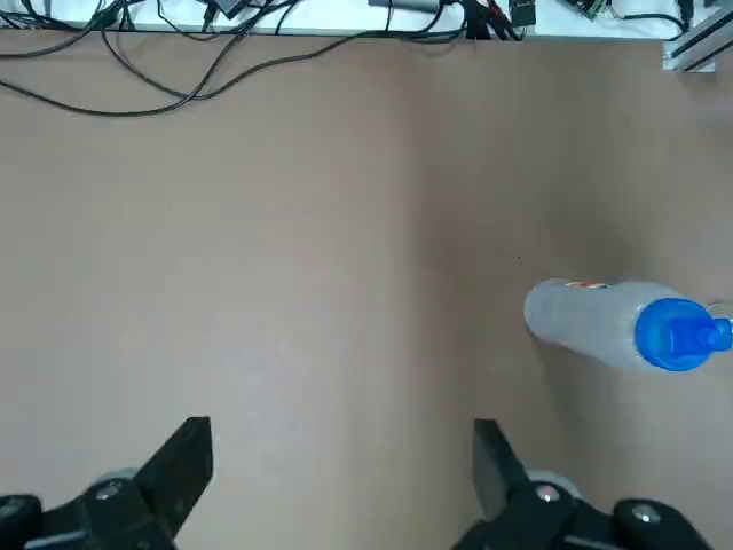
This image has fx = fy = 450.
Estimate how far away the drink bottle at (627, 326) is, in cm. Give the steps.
Actual size ≈ 8.7 cm
Edges: (626, 369), (629, 282)
Size in pixels = √((629 - 626)² + (369 - 282)²) = 87 px
Depth = focal length × actual size / size in pixels = 450 × 8.7 / 87 = 45.0 cm
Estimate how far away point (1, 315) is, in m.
0.595
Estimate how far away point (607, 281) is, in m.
0.617
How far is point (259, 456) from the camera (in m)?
0.606
